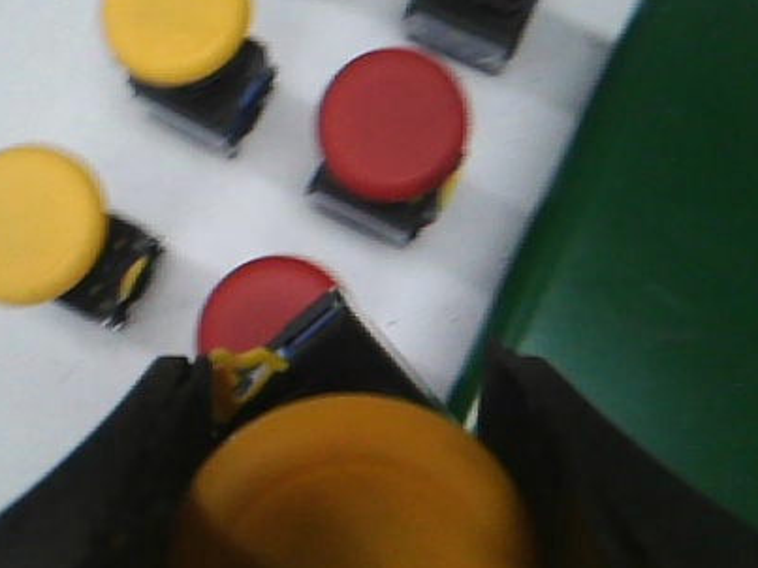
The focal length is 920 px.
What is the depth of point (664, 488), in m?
0.087
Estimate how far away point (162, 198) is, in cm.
29.9
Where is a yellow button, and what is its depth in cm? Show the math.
Location: (29, 209)
Edges: (27, 145), (27, 303)
Apparent size = 303 - 145 = 158 px
Physical size ≈ 3.8 cm
Depth = focal length · physical size / apparent size = 920 · 3.8 / 158 = 22.1 cm
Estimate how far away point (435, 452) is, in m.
0.101
